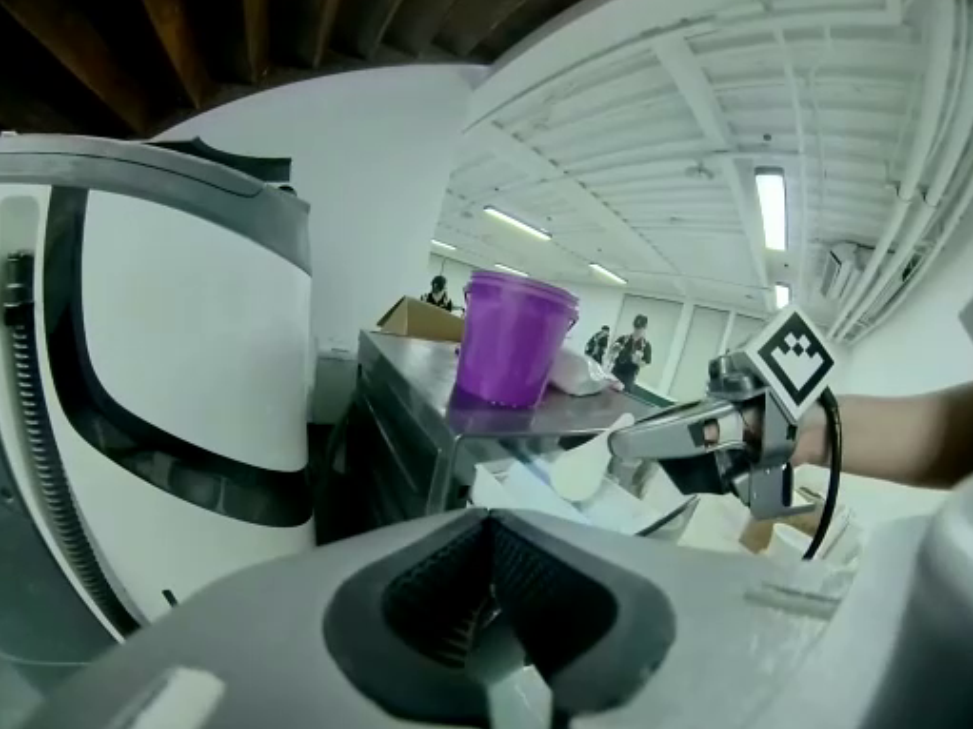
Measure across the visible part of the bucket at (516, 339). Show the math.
Actual span: about 13.4 cm
Edges: (463, 335), (560, 347)
Span in the image = sqrt((560 - 463)^2 + (347 - 335)^2) = 98 px
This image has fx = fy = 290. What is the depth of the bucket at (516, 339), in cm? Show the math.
Depth = focal length * actual span / span in the image = 290 * 13.4 / 98 = 39.7 cm
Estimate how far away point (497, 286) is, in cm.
35.7
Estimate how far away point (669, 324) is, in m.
5.198
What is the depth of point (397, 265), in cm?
161.1
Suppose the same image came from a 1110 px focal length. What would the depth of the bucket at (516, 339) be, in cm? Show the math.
Depth = focal length * actual span / span in the image = 1110 * 13.4 / 98 = 151.8 cm
